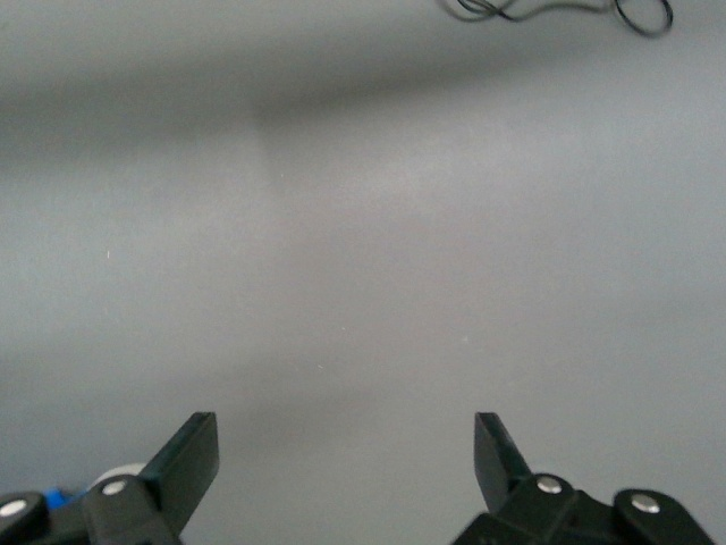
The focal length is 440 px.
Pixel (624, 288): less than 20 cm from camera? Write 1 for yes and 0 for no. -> 0
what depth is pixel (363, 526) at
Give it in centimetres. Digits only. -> 58.9
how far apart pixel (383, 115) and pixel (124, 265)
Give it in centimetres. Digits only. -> 36.7
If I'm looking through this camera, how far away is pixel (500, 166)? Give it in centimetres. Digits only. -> 54.3
